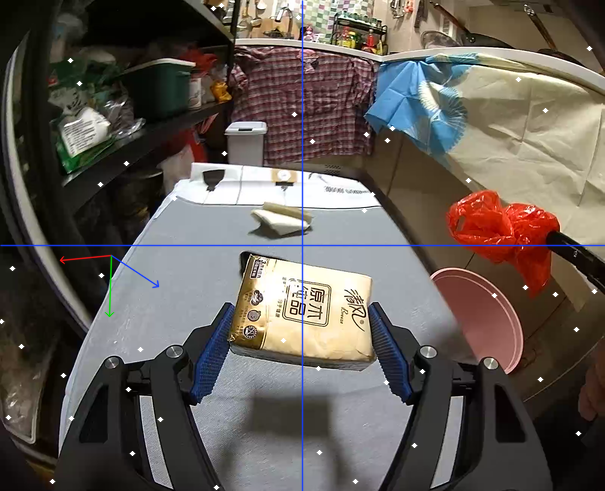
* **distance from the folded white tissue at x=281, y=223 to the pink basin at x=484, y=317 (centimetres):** 48.2
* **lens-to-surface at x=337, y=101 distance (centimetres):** 108.4
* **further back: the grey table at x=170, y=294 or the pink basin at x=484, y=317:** pink basin
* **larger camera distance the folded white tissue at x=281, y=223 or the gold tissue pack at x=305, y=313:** folded white tissue
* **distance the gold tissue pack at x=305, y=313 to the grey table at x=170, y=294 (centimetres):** 21.7
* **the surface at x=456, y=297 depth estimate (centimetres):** 43.1
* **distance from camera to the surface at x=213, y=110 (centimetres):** 76.1
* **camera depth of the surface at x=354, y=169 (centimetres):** 141.0
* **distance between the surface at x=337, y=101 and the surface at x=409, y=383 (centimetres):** 132.9
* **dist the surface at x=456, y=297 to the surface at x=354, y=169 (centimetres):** 115.2
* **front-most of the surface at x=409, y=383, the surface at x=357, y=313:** surface at x=409, y=383
